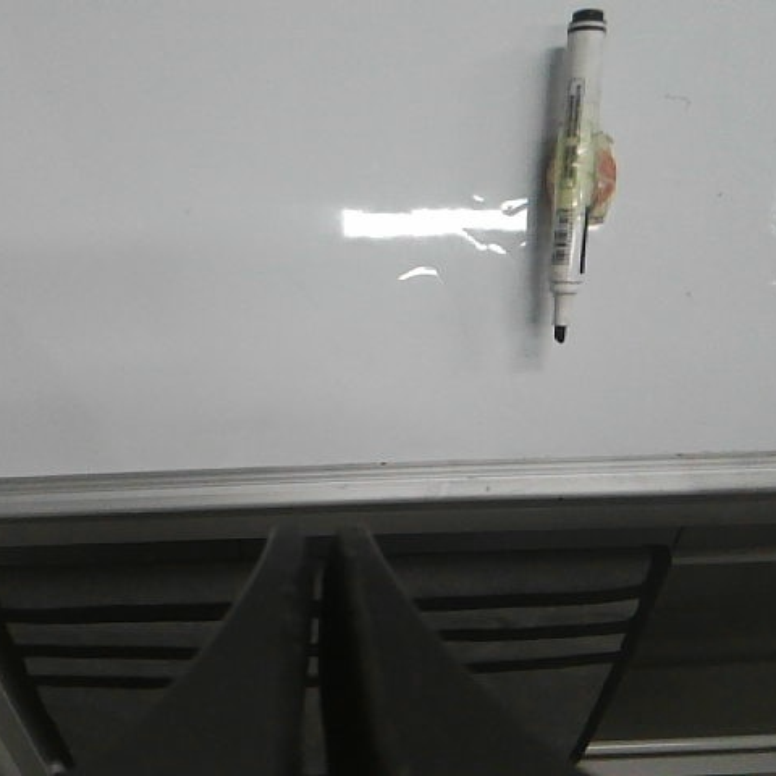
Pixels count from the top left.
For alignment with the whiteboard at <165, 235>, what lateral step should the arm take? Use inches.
left 2.5
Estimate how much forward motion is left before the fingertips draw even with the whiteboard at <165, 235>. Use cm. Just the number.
25.3
